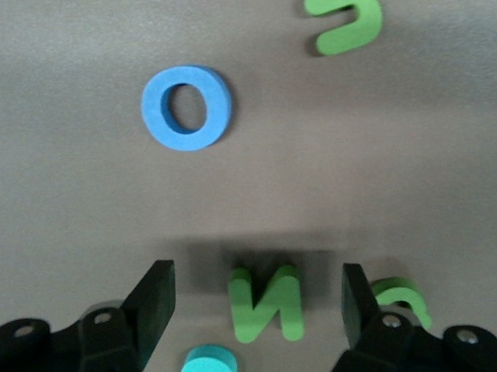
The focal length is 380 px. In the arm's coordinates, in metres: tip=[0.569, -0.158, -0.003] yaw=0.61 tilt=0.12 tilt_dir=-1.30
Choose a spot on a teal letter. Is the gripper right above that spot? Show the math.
Teal letter: at (207, 362)
Going straight down, the gripper lands at: (257, 288)
Offset right in the image ~ -0.022 m
Offset up in the image ~ -0.032 m
Image right, in the arm's axes = (cos(yaw), sin(yaw)) = (cos(0.61), sin(0.61)) = (0.820, 0.573)
Image up, in the arm's axes = (-sin(yaw), cos(yaw)) = (-0.573, 0.820)
Move = offset right * image right + offset up * image up = -0.022 * (0.820, 0.573) + (-0.032) * (-0.573, 0.820) = (0.000, -0.039) m
New position = tip + move = (0.569, -0.158) + (0.000, -0.039) = (0.569, -0.197) m
Length of the move = sqrt(0.000**2 + (-0.039)**2) = 0.039 m
Lined up (within 0.02 m)? 0.039 >= 0.02, so no
